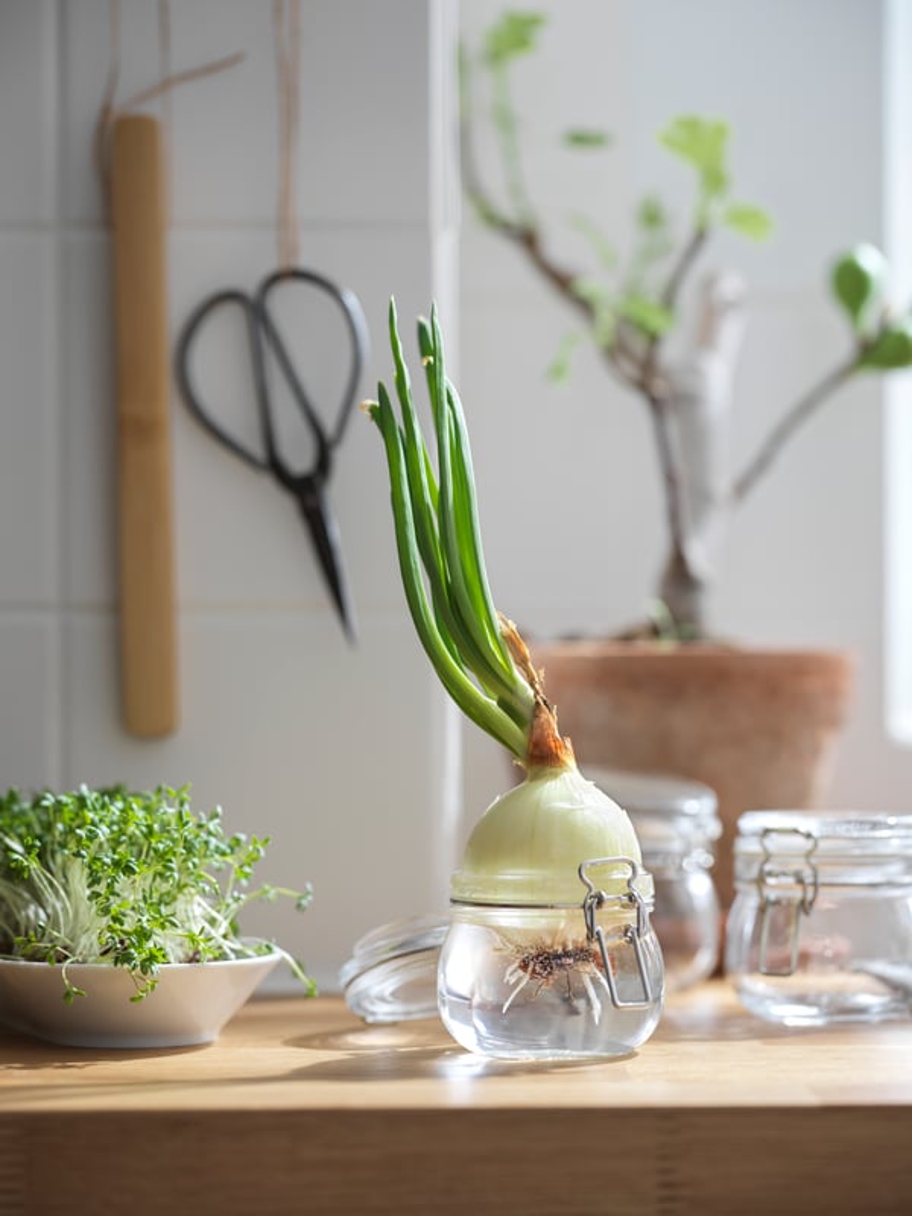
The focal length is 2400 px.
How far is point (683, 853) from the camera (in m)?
1.126
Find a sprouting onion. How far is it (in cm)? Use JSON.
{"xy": [485, 652], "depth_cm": 92.6}
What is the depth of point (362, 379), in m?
1.115
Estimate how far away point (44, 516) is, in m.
1.112
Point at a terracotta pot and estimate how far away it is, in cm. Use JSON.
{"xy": [706, 718], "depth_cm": 121.8}
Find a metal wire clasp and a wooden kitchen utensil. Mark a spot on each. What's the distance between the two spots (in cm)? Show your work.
Metal wire clasp: pixel (628, 929), depth: about 89.8 cm
Wooden kitchen utensil: pixel (143, 429), depth: about 110.2 cm
Difference in the image plane: about 29.1 cm
Depth difference = 110.2 - 89.8 = 20.4 cm
Straight-line distance = sqrt(difference in the image plane^2 + depth difference^2) = sqrt(29.1^2 + 20.4^2) = 35.5 cm
